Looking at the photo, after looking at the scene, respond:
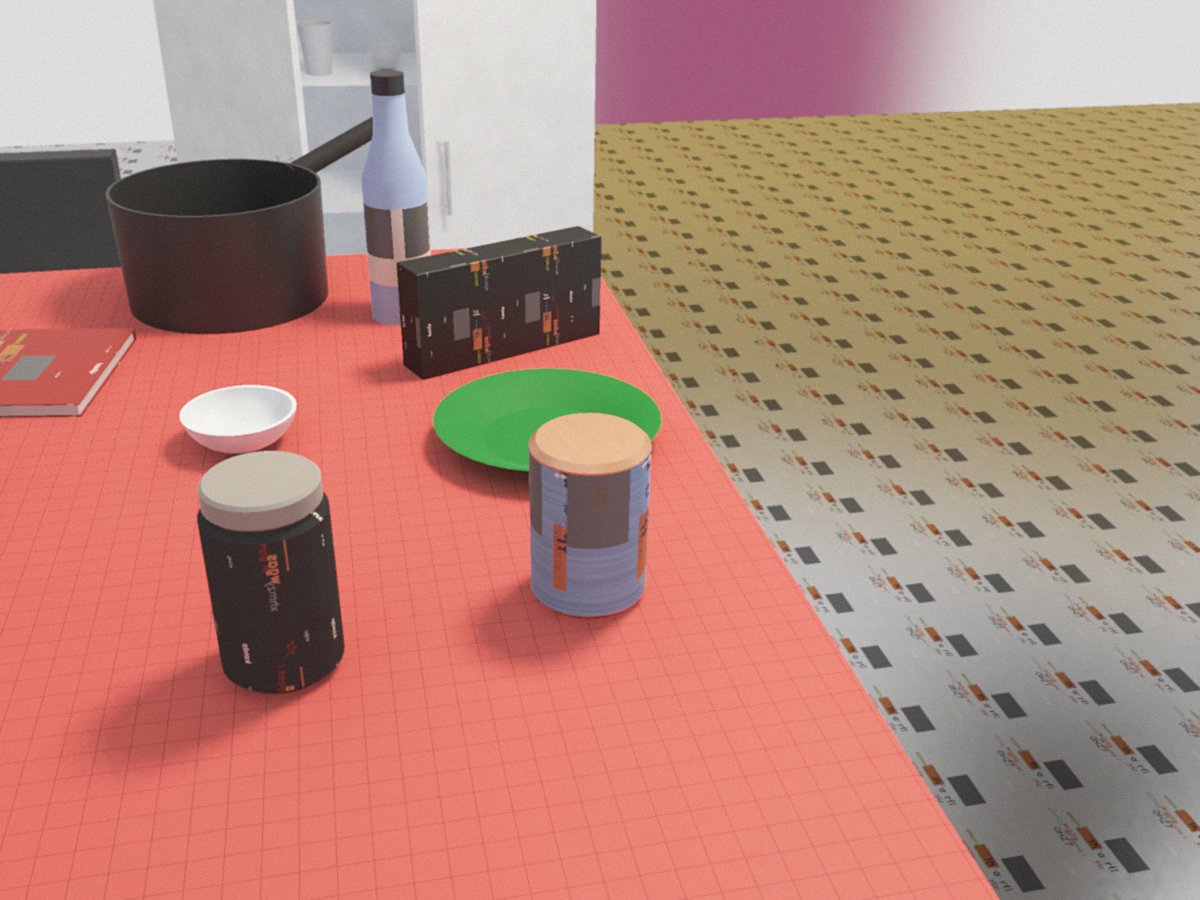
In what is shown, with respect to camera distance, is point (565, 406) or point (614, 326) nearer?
point (565, 406)

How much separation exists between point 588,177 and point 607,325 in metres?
1.470

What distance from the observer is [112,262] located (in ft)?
9.079

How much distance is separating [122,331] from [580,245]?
1.409 ft

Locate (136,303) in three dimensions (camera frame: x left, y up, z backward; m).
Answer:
(0.444, 0.140, -1.139)

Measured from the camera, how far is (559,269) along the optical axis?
107.8 cm

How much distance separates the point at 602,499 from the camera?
69.5cm

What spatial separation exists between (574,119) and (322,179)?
0.635 meters

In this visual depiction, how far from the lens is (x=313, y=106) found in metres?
2.711

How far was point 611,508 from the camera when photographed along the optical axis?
700 millimetres

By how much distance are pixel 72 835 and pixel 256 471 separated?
0.201m

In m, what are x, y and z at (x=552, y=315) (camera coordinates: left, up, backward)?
(0.044, 0.124, -1.095)

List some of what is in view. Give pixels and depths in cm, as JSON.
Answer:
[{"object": "can", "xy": [589, 514], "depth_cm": 69.9}, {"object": "plate", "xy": [527, 403], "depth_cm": 99.0}]

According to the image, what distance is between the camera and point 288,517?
62.3 centimetres

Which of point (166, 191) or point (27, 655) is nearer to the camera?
point (27, 655)

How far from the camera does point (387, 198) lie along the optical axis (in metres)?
1.090

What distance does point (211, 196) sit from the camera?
1.249 meters

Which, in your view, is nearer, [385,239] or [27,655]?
[27,655]
